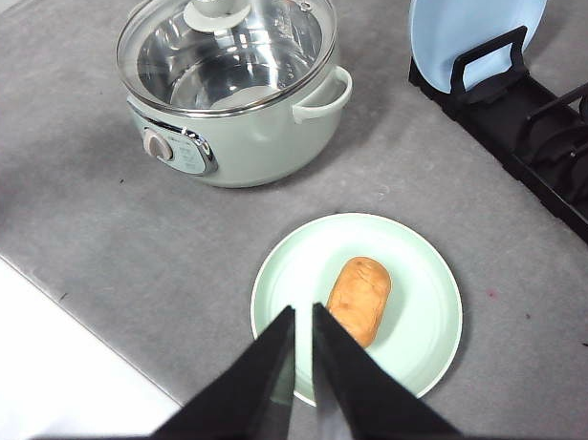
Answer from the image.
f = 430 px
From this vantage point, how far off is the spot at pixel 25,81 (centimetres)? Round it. ~68 cm
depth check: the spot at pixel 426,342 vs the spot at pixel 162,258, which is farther the spot at pixel 162,258
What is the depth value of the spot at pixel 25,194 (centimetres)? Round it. ~56 cm
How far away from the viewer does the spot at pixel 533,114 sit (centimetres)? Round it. ~45 cm
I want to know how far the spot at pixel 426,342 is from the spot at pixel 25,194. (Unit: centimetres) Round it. ~51 cm
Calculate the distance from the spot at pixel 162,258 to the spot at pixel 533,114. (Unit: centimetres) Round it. ~43 cm
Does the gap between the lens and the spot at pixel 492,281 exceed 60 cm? no
